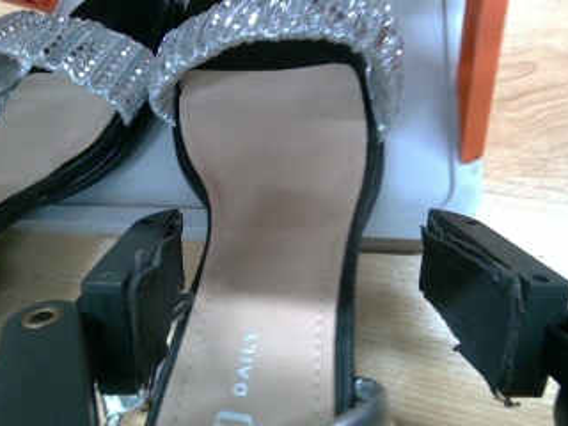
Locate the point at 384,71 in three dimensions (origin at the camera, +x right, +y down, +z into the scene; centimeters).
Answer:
(3.4, -4.8, 13.1)

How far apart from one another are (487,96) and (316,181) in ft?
0.202

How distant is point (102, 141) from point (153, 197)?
1.26 inches

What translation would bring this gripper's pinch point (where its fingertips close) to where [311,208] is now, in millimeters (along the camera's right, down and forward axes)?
(4, -8, 13)

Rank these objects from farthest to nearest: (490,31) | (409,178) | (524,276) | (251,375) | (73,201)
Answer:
1. (73,201)
2. (409,178)
3. (490,31)
4. (251,375)
5. (524,276)

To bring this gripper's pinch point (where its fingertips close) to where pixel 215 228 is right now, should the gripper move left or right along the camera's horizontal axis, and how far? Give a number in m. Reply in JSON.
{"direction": "left", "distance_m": 0.027}

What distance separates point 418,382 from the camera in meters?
0.129

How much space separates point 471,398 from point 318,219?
2.95 inches

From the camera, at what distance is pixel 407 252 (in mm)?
145

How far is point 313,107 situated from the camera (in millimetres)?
144

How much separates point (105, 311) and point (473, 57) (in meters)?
0.128

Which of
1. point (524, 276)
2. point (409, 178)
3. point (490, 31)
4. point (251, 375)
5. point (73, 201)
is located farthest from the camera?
point (73, 201)

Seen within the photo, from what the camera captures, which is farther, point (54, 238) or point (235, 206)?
point (54, 238)

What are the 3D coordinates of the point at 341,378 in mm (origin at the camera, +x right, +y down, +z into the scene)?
(14, 40, 94)

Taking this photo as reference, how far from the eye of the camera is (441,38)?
0.165 metres

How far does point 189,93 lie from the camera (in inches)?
6.26

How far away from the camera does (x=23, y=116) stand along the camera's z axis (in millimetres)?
174

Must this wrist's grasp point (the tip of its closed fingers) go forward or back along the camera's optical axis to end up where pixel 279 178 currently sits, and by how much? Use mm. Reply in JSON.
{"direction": "forward", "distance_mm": 21}

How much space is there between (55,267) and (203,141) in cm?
9.8

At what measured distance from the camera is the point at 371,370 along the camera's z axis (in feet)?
0.438

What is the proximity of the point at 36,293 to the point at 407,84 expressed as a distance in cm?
19.0

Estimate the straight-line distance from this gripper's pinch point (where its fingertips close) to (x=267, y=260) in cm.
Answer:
1.2

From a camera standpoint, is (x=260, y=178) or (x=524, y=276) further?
(x=260, y=178)

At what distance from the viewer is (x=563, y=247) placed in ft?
0.441

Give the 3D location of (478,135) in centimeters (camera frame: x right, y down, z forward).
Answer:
(6.7, -2.7, 13.5)

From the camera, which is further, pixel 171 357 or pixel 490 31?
pixel 490 31

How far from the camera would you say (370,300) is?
14.2 centimetres
